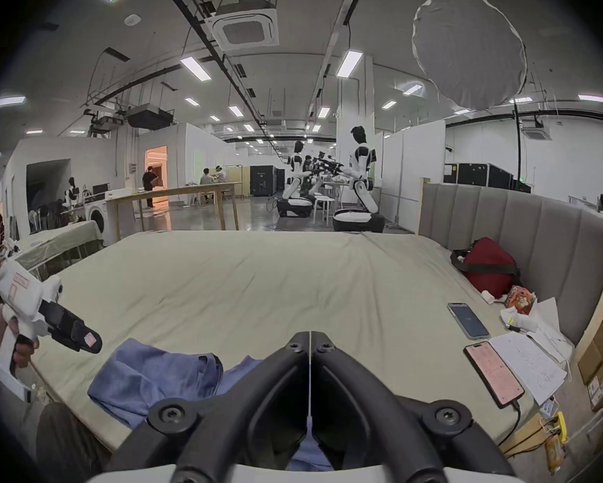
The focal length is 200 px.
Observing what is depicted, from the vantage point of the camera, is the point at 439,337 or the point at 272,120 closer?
the point at 439,337

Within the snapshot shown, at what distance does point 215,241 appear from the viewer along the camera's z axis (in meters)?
0.961

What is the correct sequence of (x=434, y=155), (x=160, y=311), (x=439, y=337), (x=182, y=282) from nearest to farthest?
(x=439, y=337) → (x=160, y=311) → (x=182, y=282) → (x=434, y=155)

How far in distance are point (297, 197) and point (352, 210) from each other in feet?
5.259

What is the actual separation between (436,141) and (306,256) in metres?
2.652

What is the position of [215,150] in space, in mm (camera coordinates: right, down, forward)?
(-3575, -3767, 7299)

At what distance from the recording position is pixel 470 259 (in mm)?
555

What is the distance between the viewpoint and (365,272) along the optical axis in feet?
2.087

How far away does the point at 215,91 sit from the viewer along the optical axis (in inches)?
229.18

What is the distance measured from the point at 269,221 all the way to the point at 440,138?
3219mm

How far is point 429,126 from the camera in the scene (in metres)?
2.153

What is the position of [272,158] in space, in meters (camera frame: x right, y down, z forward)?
(-1.186, -3.373, 7.615)

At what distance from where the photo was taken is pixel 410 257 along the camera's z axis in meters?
0.757

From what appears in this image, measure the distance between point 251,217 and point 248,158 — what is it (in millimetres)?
4611

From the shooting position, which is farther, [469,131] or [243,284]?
[469,131]

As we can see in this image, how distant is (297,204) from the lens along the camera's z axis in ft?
12.527

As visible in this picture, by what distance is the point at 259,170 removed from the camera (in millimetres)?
7520

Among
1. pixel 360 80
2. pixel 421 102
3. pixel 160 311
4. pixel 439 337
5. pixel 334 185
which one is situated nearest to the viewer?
pixel 439 337

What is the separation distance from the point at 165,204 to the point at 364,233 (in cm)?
766.6

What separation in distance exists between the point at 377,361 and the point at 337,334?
0.322 ft

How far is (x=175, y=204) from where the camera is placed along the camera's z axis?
20.398 feet

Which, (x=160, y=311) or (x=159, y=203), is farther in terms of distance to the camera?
(x=159, y=203)

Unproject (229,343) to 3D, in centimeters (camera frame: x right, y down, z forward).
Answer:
(-13.6, 18.9, 32.7)
